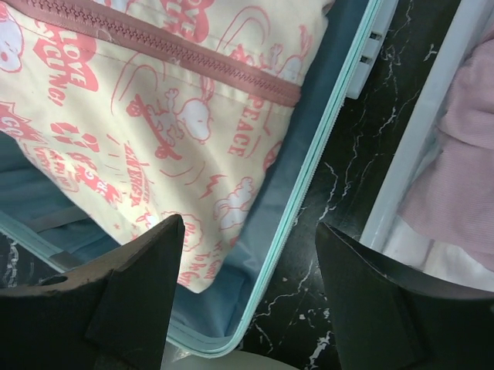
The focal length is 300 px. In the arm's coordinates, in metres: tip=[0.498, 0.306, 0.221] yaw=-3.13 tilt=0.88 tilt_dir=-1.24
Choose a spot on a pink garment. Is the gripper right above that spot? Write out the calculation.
Pink garment: at (448, 206)
Where the gripper would land: (288, 207)
Offset right in the image ≈ 0.114 m
Offset up in the image ≈ 0.001 m
Image right, in the arm's axes = (cos(yaw), sin(yaw)) = (cos(-3.13), sin(-3.13)) = (-1.000, -0.012)
Image up, in the arm's axes = (-sin(yaw), cos(yaw)) = (0.012, -1.000)
Move = offset right × image right + offset up × image up = 0.114 × (-1.000, -0.012) + 0.001 × (0.012, -1.000) = (-0.114, -0.002) m
Target = tip + move = (0.498, 0.306) + (-0.114, -0.002) = (0.384, 0.304) m
Distance to move = √((-0.114)² + (-0.002)²) = 0.114 m
Lined up (within 0.02 m)? 0.114 ≥ 0.02, so no
